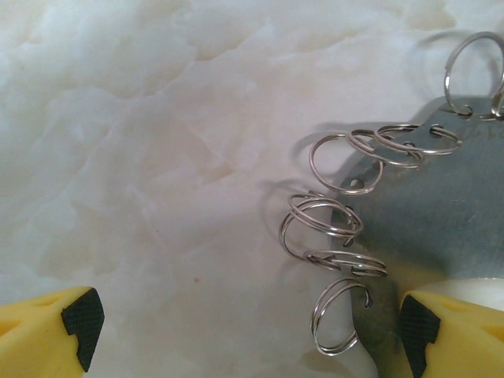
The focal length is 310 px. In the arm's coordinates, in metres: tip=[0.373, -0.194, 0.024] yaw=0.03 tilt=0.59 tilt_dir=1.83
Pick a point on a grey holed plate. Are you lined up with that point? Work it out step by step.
Grey holed plate: at (433, 216)
Going straight down, the gripper lands at: (253, 297)
Offset right in the picture ≈ 0.056 m
Offset up in the picture ≈ 0.027 m
Picture right, in the arm's axes = (cos(yaw), sin(yaw)) = (cos(0.03), sin(0.03)) = (1.000, 0.030)
Picture up, in the arm's axes = (-sin(yaw), cos(yaw)) = (-0.030, 1.000)
Move = offset right · picture right + offset up · picture up = 0.056 · (1.000, 0.030) + 0.027 · (-0.030, 1.000) = (0.055, 0.029) m
Target = tip + move = (0.373, -0.194) + (0.055, 0.029) = (0.428, -0.165) m
Distance to move = √(0.055² + 0.029²) = 0.062 m
Lined up (within 0.02 m)? 0.062 ≥ 0.02, so no
